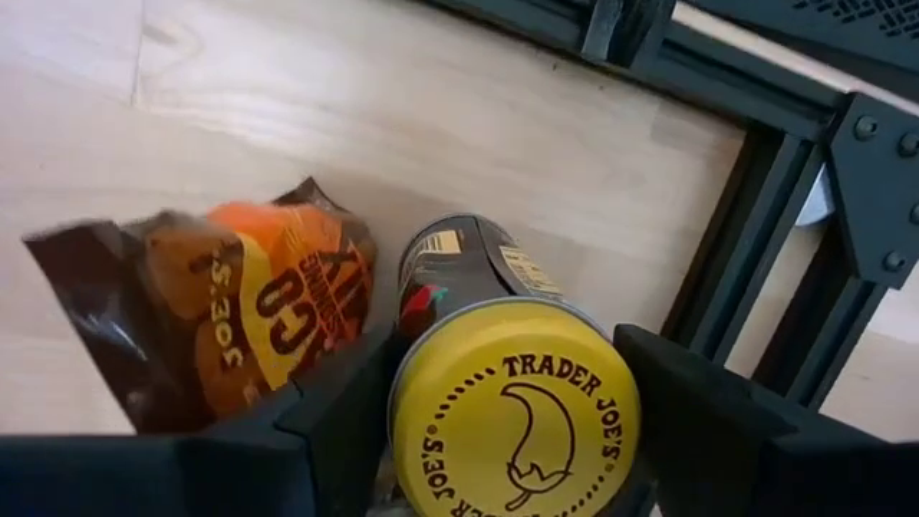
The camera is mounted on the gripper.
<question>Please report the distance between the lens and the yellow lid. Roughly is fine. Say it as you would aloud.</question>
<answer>eight centimetres</answer>
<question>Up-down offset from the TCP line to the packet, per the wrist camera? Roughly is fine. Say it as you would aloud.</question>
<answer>two centimetres up</answer>
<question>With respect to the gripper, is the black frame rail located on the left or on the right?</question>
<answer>right</answer>
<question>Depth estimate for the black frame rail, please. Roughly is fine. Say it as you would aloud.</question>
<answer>seventeen centimetres</answer>
